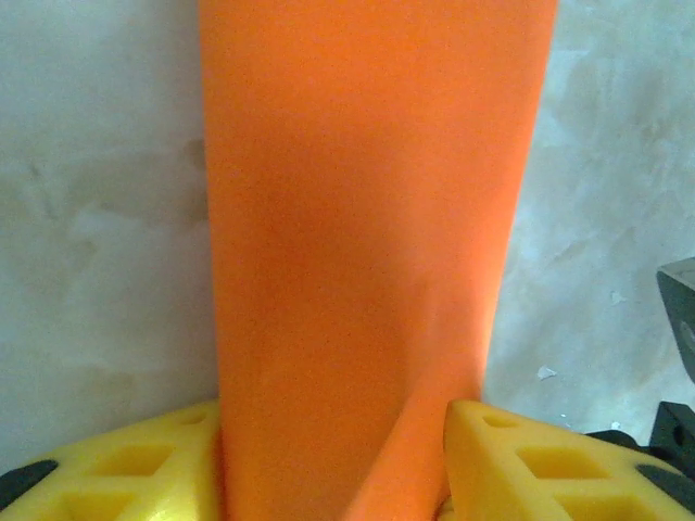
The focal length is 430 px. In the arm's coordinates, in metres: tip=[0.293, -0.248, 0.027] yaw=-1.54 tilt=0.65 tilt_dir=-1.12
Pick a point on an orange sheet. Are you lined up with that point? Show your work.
Orange sheet: pixel (370, 124)
Where the gripper would land, going straight down: (344, 420)
Error right in the picture: about 0.004 m
Error up in the picture: about 0.063 m
Picture right, in the arm's axes = (cos(yaw), sin(yaw)) = (cos(-1.54), sin(-1.54)) = (0.031, -1.000)
Picture up, in the arm's axes = (-sin(yaw), cos(yaw)) = (1.000, 0.031)
Move = error right * picture right + error up * picture up = 0.004 * (0.031, -1.000) + 0.063 * (1.000, 0.031) = (0.063, -0.002) m
Target = tip + move = (0.293, -0.248) + (0.063, -0.002) = (0.356, -0.250) m
Distance to move = sqrt(0.063^2 + (-0.002)^2) = 0.063 m
Lined up (within 0.02 m)? 0.063 >= 0.02, so no
